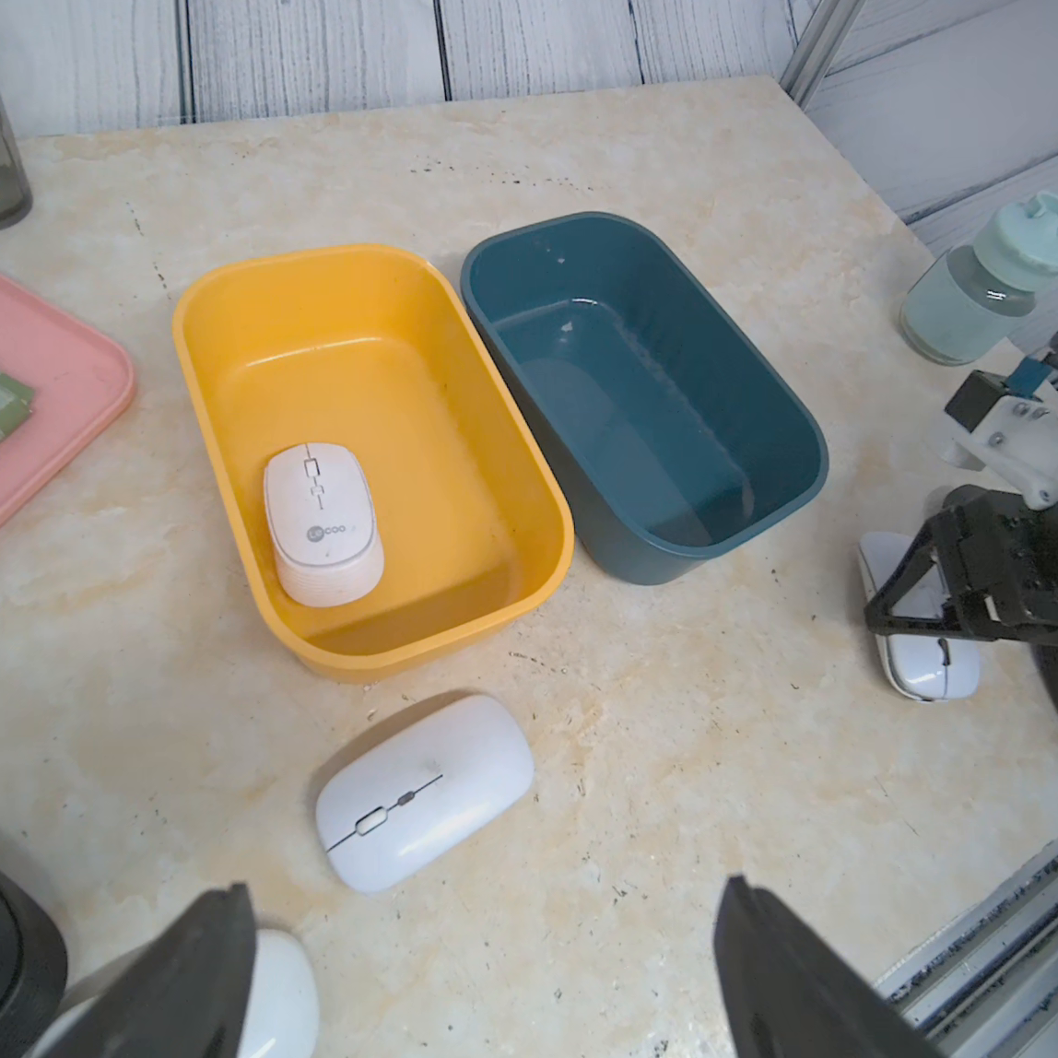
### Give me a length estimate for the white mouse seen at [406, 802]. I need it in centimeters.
~10.6 centimeters

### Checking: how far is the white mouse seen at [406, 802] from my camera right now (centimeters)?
~28.5 centimeters

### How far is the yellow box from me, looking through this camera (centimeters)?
~41.2 centimeters

